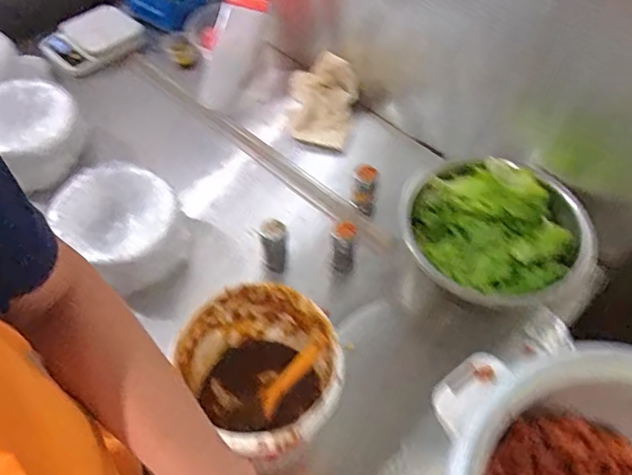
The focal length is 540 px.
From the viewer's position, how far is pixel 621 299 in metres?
0.879

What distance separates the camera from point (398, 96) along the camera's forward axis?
40.37 inches

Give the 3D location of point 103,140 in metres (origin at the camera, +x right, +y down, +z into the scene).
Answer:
(-0.404, -0.185, 1.026)

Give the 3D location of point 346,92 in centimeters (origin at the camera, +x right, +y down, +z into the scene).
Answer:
(5.8, -27.9, 104.4)

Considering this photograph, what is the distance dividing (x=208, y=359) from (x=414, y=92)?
61.4 cm

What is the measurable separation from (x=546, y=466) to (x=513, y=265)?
1.029ft

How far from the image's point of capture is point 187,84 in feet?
3.534

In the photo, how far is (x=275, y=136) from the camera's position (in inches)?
39.96

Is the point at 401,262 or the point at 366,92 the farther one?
the point at 366,92

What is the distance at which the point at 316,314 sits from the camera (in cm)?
64.0

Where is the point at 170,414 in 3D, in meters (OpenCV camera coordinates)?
(-0.111, 0.135, 0.413)

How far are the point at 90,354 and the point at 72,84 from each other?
2.713ft

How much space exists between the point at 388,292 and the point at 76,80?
0.758 meters

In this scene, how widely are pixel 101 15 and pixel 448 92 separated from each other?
75.8cm

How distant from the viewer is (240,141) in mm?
1012

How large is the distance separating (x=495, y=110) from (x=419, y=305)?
37.6cm

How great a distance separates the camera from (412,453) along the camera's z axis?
0.665 metres

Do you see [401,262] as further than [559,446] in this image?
Yes

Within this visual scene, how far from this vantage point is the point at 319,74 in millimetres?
1061

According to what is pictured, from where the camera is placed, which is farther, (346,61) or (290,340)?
(346,61)

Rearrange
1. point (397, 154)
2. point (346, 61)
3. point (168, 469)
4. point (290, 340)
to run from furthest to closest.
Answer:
1. point (346, 61)
2. point (397, 154)
3. point (290, 340)
4. point (168, 469)

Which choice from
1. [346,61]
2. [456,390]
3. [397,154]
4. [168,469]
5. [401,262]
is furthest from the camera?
[346,61]

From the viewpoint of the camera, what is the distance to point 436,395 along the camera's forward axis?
531mm
